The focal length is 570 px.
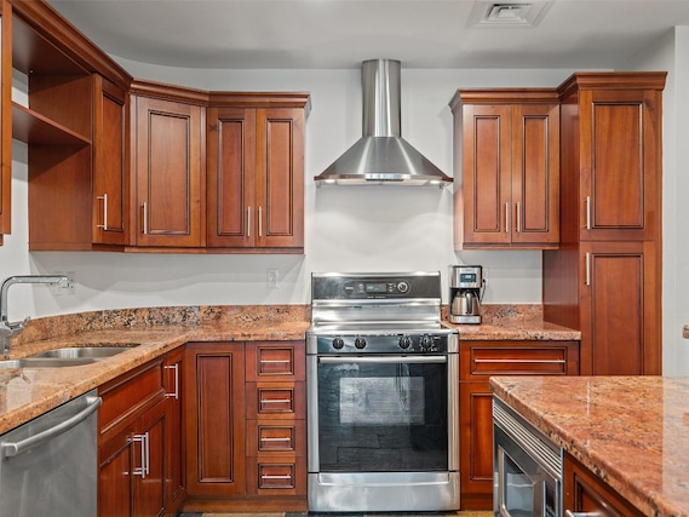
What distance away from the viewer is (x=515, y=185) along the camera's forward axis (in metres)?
3.34

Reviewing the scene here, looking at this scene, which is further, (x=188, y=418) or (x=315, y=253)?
(x=315, y=253)

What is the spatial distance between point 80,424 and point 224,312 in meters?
1.81

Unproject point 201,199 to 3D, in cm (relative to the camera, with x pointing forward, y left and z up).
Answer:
(326, 82, 34)

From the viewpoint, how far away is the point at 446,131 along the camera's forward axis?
368cm

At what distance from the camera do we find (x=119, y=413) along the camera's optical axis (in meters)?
2.17

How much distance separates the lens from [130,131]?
304 cm

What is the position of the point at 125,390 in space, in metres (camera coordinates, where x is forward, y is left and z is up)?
(2.23, 0.87, -0.52)

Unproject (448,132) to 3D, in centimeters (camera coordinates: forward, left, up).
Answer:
(367, -68, 82)

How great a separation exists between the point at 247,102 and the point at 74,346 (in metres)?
1.63

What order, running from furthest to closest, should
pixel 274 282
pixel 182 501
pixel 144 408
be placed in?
pixel 274 282, pixel 182 501, pixel 144 408

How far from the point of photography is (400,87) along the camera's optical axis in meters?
3.57

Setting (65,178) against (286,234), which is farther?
(286,234)

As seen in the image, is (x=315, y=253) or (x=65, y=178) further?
(x=315, y=253)

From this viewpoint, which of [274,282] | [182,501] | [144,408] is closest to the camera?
[144,408]

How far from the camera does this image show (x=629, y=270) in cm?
308

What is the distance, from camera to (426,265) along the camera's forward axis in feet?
12.0

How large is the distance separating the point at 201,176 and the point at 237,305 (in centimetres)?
87

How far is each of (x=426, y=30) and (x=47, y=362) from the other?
250cm

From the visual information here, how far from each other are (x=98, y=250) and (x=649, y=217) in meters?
2.89

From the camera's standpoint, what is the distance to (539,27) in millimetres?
3044

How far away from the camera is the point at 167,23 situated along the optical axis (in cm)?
298

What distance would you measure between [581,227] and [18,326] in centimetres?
281
